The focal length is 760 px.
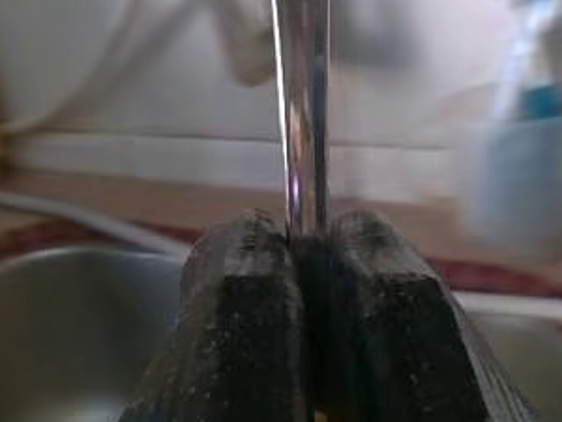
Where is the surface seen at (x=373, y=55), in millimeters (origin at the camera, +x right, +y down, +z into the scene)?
(54, -90, 437)

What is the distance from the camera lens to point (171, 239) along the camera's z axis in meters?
0.467

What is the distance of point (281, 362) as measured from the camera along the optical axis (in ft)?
0.211

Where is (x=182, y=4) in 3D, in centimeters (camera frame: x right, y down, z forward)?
(-6.4, -13.3, 48.2)

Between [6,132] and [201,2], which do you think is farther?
[6,132]

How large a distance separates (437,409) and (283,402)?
1.2 centimetres

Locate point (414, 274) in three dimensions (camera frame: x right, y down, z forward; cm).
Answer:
(1.3, 0.6, 7.5)

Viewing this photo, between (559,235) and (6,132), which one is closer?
(559,235)

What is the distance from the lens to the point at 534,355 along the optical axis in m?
0.343

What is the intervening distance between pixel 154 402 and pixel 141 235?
1.380ft

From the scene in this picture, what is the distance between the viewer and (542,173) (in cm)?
35.5

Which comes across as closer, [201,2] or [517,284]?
[517,284]

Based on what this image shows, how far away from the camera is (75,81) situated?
1.824 feet

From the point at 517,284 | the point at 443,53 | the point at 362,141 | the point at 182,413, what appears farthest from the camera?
the point at 362,141

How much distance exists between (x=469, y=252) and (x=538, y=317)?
0.063 m

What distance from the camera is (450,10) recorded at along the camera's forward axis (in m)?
0.405

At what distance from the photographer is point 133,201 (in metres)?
0.529

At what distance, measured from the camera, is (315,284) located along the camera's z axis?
3.38 inches

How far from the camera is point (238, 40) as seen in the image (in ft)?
1.296

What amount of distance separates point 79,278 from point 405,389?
0.464m

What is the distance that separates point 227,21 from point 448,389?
352 millimetres

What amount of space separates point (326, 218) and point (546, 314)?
0.897 feet

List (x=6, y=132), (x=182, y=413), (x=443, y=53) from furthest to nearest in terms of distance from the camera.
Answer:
(x=6, y=132)
(x=443, y=53)
(x=182, y=413)
